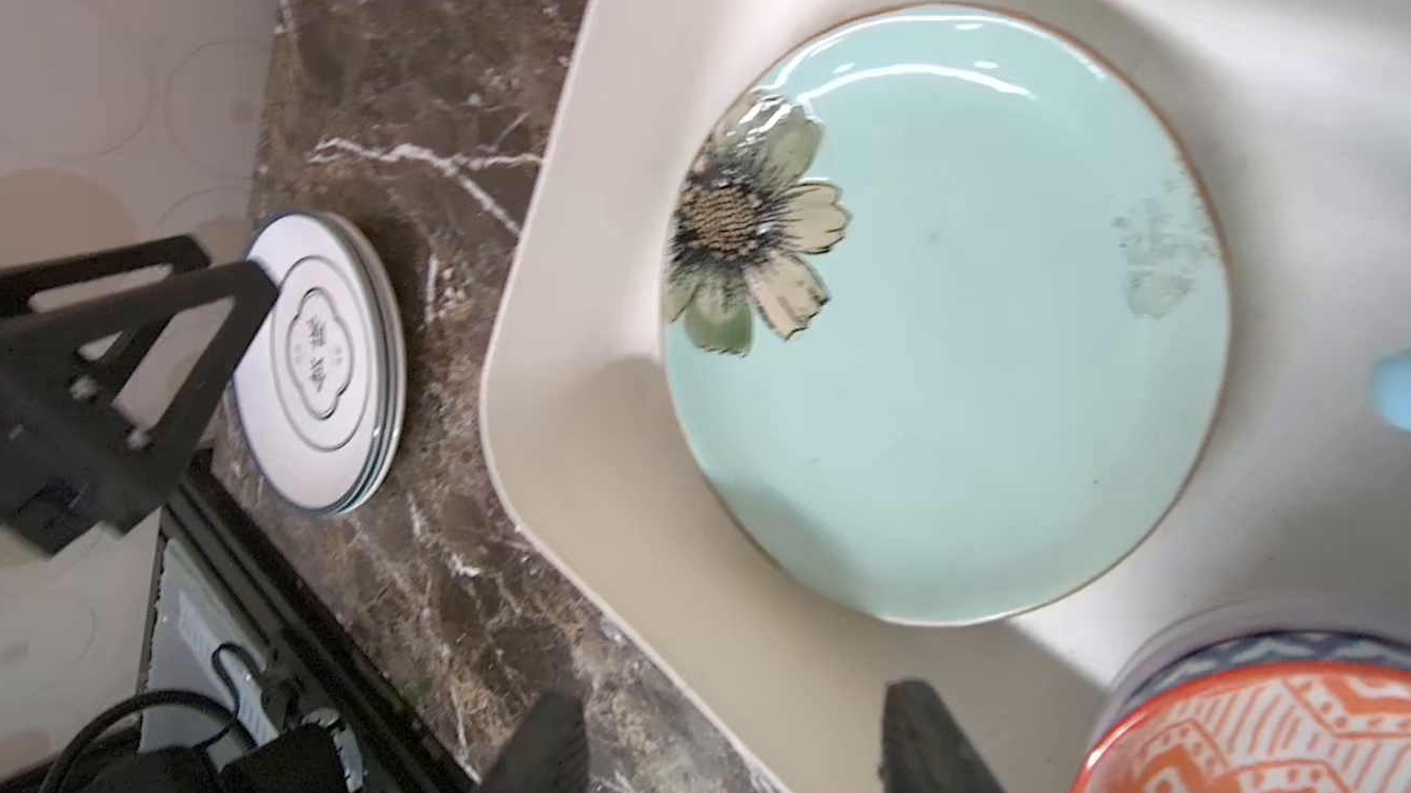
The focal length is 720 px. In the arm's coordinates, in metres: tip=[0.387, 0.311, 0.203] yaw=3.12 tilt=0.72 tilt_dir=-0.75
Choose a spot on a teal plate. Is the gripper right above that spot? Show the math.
Teal plate: pixel (944, 417)
Spot straight below the gripper: (1014, 463)
Offset right in the image ~ -0.024 m
Offset up in the image ~ 0.012 m
Image right, in the arm's axes = (cos(yaw), sin(yaw)) = (cos(3.12), sin(3.12)) = (-1.000, 0.022)
Image up, in the arm's axes = (-sin(yaw), cos(yaw)) = (-0.022, -1.000)
Move = offset right * image right + offset up * image up = -0.024 * (-1.000, 0.022) + 0.012 * (-0.022, -1.000) = (0.024, -0.013) m
Target = tip + move = (0.387, 0.311) + (0.024, -0.013) = (0.411, 0.298) m
Length of the move = sqrt(0.024**2 + (-0.013)**2) = 0.027 m
Lined up (within 0.02 m)? 0.027 >= 0.02, so no
